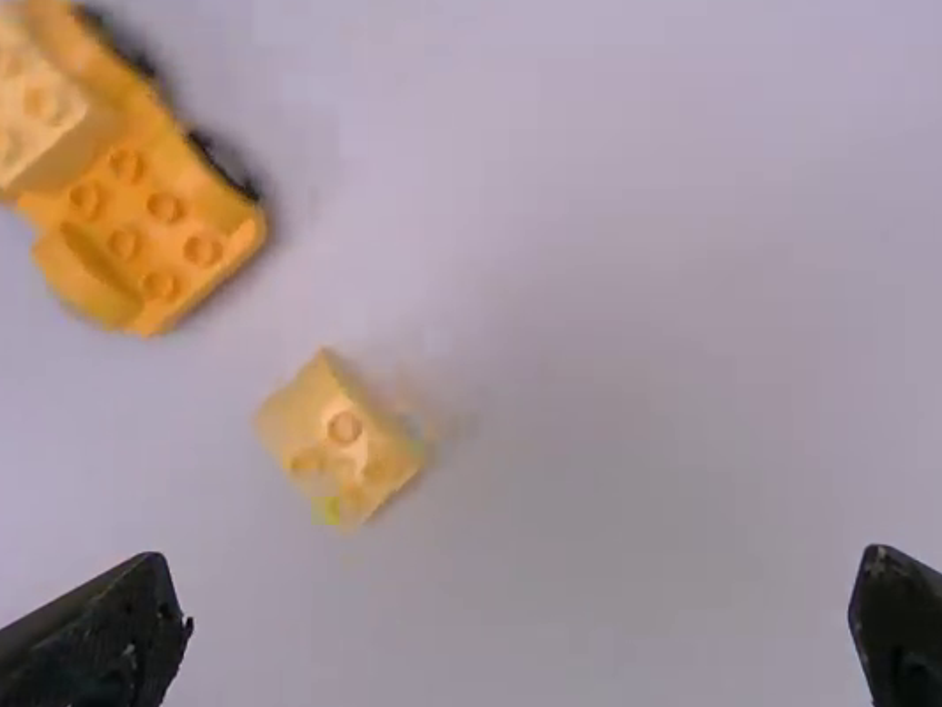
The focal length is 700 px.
1. A person stands across from the camera looking straight at it. To that person, is the bare studs at [126, 241] on the right or left side of the loose yellow block at [345, 444]?
right
2. Seen through the front of a slide of this image, which side holds the bare studs at [126, 241], left or right?
left
3. If you rotated this photo by 180 degrees, would the loose yellow block at [345, 444] be the lower of the two, compared with the bare studs at [126, 241]?
no
